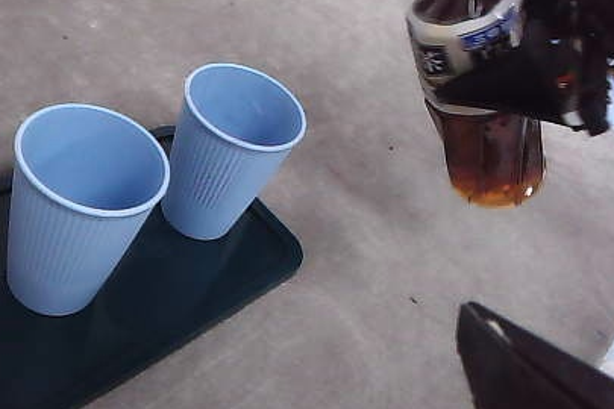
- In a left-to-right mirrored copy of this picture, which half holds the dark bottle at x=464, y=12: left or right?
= left
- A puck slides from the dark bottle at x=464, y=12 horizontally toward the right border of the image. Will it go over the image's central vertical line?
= no
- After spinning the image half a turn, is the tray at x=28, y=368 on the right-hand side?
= yes
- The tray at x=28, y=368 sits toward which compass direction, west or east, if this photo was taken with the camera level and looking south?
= east
